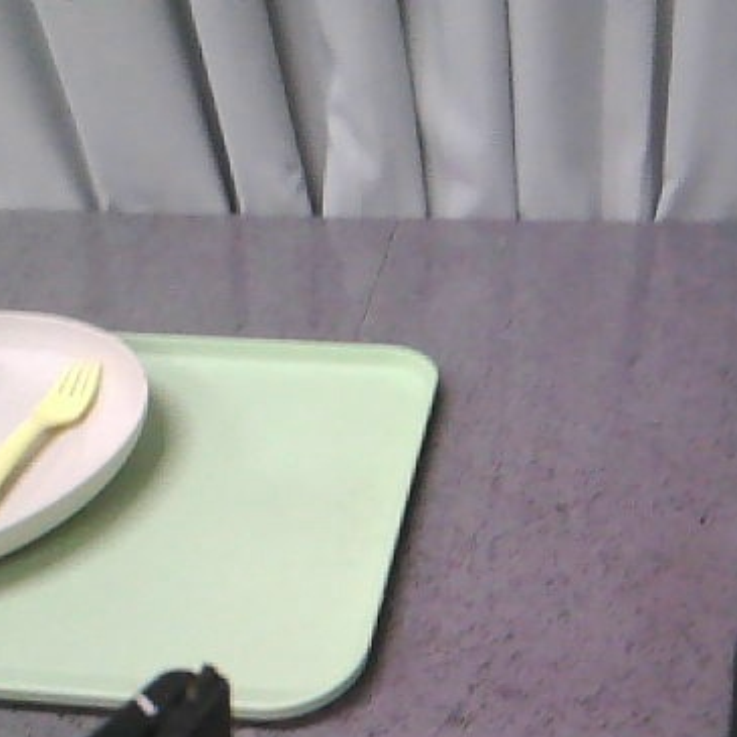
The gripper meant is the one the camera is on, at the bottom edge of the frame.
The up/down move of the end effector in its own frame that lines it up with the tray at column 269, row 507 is 11.1 centimetres down.
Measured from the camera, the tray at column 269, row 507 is 46.1 centimetres away.
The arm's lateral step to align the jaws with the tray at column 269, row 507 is 9.1 centimetres to the left.
